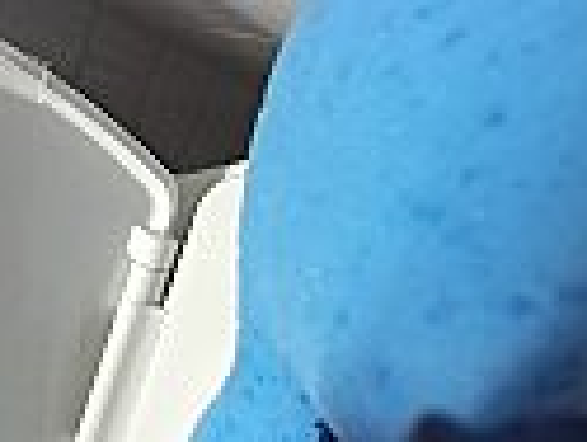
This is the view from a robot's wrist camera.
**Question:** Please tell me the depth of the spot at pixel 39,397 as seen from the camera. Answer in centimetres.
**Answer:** 25.9

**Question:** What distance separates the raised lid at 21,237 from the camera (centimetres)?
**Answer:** 23.2

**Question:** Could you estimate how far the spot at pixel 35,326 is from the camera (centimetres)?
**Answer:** 24.8

